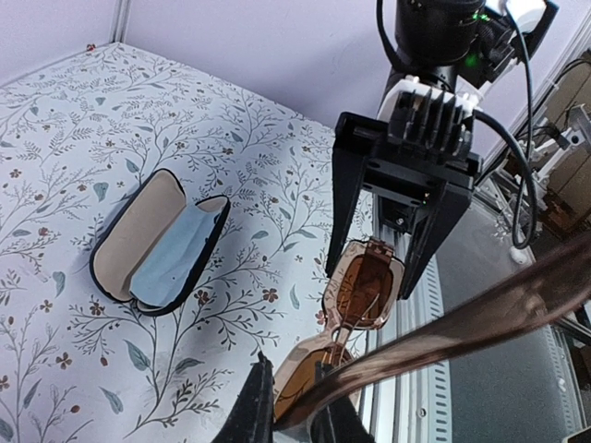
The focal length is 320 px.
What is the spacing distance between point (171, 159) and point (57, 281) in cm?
23.5

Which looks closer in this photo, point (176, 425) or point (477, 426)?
point (176, 425)

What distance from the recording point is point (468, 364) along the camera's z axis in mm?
357

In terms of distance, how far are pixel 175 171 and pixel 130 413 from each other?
0.997 ft

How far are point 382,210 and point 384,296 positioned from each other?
354mm

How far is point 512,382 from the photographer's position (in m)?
0.358

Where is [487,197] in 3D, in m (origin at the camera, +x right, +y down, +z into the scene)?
(0.598, -0.059, 0.844)

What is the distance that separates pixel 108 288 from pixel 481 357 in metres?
0.478

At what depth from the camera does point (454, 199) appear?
174mm

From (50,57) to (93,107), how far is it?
0.272m

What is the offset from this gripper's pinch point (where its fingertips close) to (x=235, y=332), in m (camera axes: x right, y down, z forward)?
(-0.054, 0.058, 0.188)

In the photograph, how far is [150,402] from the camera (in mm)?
205

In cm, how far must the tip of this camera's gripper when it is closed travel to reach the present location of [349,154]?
13.7

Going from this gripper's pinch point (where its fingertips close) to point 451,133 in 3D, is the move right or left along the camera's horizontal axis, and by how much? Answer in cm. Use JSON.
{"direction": "right", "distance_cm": 6.2}

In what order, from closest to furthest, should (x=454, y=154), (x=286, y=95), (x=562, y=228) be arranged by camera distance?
(x=454, y=154) → (x=286, y=95) → (x=562, y=228)

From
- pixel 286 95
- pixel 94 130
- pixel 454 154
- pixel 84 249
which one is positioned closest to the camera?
pixel 454 154

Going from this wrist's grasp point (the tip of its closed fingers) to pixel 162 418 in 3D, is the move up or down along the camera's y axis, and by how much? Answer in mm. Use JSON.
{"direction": "down", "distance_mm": 108}

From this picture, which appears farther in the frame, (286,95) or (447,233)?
(286,95)

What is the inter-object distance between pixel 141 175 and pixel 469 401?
512 mm

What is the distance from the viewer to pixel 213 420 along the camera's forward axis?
0.216 metres

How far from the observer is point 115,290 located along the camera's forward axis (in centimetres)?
23.8

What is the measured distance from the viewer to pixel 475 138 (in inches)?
26.55

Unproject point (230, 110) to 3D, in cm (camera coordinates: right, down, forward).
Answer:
(-12.0, -20.6, 57.6)

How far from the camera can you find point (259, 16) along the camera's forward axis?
0.597 meters

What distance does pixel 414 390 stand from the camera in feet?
0.985

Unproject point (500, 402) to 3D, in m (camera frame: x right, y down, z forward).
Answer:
(0.294, 0.262, 0.324)
